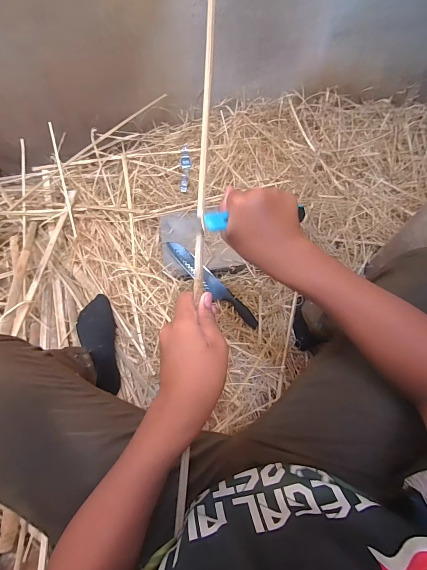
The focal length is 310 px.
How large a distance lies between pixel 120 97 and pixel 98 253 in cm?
46.8

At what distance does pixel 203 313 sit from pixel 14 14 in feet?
2.694

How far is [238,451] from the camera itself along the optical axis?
43.5 cm

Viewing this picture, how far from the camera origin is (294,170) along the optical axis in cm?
92.0

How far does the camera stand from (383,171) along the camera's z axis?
946mm

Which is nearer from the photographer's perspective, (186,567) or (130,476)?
(186,567)

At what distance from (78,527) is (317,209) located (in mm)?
857

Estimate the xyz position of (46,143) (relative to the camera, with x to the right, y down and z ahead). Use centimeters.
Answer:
(-50.9, -43.2, 94.4)

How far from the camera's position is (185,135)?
0.957m

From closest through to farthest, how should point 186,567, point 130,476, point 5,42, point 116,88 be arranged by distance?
point 186,567, point 130,476, point 5,42, point 116,88

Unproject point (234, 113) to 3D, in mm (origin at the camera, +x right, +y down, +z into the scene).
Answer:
(63, -510, 917)

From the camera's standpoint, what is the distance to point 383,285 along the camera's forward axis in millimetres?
435

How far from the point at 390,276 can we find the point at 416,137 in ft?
2.829

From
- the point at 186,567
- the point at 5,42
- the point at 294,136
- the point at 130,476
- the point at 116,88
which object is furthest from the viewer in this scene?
the point at 294,136

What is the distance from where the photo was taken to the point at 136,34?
0.775 metres

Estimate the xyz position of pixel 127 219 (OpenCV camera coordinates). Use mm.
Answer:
(-250, -190, 896)

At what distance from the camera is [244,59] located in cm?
84.2

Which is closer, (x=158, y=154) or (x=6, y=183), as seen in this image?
(x=158, y=154)

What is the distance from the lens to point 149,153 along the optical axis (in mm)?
917

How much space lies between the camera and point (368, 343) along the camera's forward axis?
1.073 ft

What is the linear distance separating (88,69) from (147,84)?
157mm

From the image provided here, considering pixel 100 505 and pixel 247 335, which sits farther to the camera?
pixel 247 335

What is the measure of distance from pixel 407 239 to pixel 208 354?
22.09 inches
